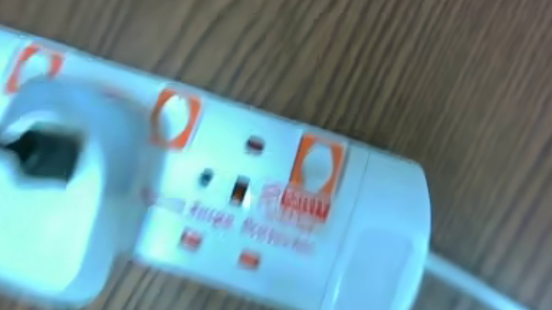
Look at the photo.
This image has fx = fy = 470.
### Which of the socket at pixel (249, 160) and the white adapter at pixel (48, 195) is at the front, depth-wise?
The white adapter.

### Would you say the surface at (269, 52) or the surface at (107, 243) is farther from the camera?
The surface at (269, 52).

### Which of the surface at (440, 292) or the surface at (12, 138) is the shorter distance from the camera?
The surface at (12, 138).

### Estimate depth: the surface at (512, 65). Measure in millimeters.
195 millimetres.

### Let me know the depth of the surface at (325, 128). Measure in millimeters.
191 millimetres.

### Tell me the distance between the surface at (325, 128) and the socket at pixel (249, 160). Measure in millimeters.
42 millimetres.

